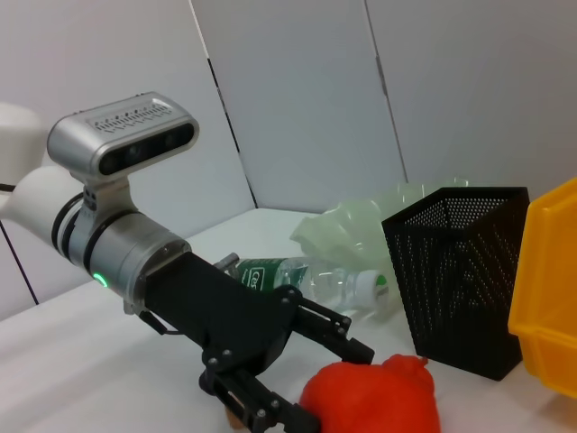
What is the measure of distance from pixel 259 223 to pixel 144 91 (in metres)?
0.287

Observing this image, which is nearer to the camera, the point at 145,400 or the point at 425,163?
the point at 145,400

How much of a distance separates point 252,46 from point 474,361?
616 mm

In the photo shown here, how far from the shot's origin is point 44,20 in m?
0.805

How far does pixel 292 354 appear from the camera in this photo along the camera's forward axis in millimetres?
477

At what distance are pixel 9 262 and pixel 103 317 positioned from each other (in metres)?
0.227

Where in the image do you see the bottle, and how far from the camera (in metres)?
[311,280], 0.490 metres

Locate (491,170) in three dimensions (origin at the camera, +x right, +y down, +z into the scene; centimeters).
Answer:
(20.9, -5.1, 58.4)

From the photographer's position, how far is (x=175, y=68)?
0.921 metres

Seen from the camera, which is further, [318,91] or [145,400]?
[318,91]

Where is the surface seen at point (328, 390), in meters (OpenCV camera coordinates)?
(0.018, 0.091, 0.291)

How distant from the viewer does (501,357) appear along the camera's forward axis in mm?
362

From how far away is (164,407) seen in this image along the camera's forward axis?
17.95 inches

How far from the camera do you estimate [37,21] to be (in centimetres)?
80.0

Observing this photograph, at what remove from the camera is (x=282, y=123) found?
85.9cm

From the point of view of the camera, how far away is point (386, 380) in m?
0.291

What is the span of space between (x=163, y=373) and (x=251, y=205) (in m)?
0.551

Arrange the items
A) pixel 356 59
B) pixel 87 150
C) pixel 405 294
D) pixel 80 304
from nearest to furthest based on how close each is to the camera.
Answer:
pixel 87 150
pixel 405 294
pixel 356 59
pixel 80 304
